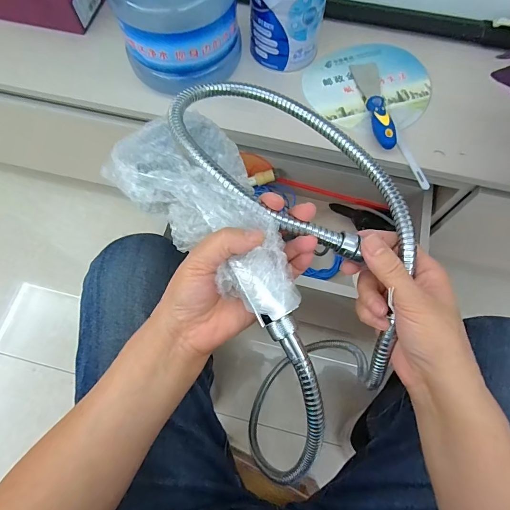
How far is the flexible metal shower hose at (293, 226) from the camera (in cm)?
30.3
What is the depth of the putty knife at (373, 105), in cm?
60.3
